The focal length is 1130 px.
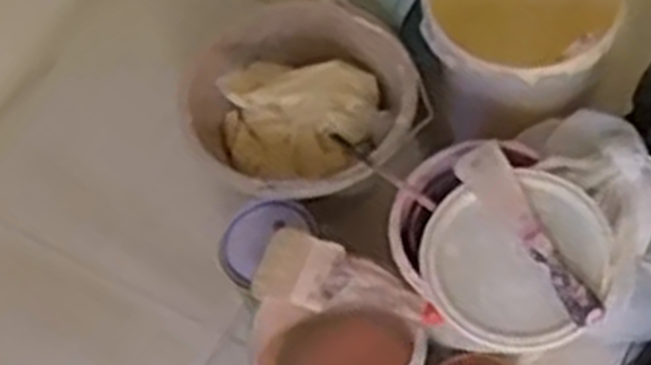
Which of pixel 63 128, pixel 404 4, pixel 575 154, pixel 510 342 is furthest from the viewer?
pixel 63 128

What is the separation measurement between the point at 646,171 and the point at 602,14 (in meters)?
0.201

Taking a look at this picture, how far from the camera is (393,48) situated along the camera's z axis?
1198 mm

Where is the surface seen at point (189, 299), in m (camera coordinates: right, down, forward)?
(-0.148, 0.128, 1.248)

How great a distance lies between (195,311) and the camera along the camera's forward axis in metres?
1.239

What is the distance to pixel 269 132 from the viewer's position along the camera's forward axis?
1.240 m

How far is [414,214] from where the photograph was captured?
106.7 cm

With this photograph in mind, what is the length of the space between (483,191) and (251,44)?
14.08 inches

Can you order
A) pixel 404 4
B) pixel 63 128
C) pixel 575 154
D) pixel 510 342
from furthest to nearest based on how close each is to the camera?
pixel 63 128, pixel 404 4, pixel 575 154, pixel 510 342

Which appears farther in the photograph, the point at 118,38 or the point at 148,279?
the point at 118,38

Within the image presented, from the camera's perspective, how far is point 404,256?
3.422ft

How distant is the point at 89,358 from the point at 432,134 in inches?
17.01

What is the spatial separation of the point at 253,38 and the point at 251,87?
154mm

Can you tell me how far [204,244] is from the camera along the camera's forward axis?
129.1 centimetres

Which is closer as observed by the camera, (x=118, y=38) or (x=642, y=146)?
(x=642, y=146)

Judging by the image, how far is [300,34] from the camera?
1258mm

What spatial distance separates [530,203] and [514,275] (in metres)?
0.073

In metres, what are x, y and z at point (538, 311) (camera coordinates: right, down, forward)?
(0.190, 0.115, 0.996)

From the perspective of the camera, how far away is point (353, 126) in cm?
121.0

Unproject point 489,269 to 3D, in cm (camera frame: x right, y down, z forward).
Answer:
(14.9, 7.9, 101.5)

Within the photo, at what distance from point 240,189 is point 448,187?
229 millimetres

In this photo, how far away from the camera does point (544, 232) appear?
102.1 cm
